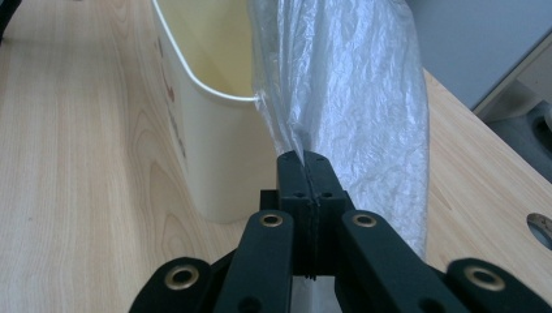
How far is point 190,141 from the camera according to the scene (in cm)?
17.5

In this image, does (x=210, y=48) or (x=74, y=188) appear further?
(x=210, y=48)

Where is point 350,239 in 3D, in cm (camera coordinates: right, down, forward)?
(1.7, 1.9, 6.4)

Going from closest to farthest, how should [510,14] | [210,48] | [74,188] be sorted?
1. [74,188]
2. [210,48]
3. [510,14]

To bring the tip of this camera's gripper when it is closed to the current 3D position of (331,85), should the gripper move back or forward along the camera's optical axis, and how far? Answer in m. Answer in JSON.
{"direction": "forward", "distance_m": 0.024}

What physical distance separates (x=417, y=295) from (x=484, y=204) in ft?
1.16

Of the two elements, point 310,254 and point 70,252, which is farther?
point 70,252

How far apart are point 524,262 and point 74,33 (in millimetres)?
574

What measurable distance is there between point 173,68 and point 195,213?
0.13 m

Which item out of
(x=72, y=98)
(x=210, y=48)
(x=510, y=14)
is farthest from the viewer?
(x=510, y=14)

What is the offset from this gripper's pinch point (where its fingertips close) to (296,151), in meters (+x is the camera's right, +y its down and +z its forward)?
(0.000, -0.008, 0.004)

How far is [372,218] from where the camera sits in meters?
0.07

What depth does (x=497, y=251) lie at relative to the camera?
28.5 cm

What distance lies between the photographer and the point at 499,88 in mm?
1270

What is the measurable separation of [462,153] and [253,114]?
35.7 centimetres

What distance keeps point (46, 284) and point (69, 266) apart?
0.60 inches

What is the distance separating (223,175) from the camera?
0.602 feet

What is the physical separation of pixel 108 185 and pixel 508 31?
156.7cm

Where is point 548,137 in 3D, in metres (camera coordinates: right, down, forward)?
(1.497, -0.102, 1.541)

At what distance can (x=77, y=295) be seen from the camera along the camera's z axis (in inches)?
7.37

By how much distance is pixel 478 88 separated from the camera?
1.34 m

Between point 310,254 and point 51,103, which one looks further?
point 51,103

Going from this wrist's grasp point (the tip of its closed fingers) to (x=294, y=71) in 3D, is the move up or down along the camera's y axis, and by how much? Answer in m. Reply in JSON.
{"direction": "up", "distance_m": 0.044}

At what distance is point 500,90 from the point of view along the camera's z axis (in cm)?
126.9

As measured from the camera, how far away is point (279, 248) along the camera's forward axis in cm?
6.1

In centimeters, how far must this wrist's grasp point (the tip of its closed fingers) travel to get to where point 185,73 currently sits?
6.8

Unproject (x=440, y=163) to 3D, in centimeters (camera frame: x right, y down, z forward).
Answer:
(20.6, 0.9, 35.0)
